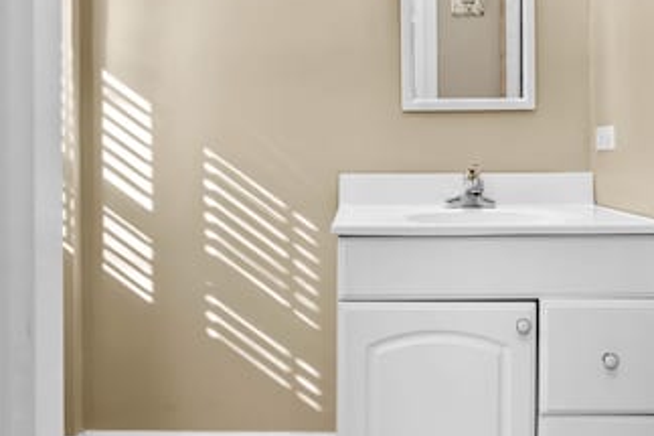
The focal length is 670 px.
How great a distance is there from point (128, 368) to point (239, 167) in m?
0.74

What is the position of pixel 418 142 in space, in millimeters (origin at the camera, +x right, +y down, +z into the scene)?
(297, -246, 2161)

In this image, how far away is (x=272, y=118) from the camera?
7.16 feet

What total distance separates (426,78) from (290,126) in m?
0.47

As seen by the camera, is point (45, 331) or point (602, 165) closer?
point (45, 331)

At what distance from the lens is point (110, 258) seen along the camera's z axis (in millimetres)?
2265

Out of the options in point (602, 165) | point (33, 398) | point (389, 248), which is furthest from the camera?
point (602, 165)

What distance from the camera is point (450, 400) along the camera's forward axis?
1.66 meters

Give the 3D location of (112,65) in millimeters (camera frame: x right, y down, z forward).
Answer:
(-691, -495, 2189)

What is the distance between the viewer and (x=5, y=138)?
467 millimetres

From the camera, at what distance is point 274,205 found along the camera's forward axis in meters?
2.20

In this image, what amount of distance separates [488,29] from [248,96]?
809mm

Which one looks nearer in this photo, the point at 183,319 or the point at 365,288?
the point at 365,288

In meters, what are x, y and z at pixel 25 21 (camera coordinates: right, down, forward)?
(-0.21, -0.14, 0.46)

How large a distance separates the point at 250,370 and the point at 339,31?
113 centimetres

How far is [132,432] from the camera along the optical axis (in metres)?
2.31

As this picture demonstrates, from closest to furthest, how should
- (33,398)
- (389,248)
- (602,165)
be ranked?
(33,398) → (389,248) → (602,165)

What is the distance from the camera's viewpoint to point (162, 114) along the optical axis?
2.20 meters

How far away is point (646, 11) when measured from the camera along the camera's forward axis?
1.63 metres

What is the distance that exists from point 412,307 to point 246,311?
76 centimetres

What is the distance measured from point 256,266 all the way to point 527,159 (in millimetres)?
943

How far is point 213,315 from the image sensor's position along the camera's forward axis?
2.26m
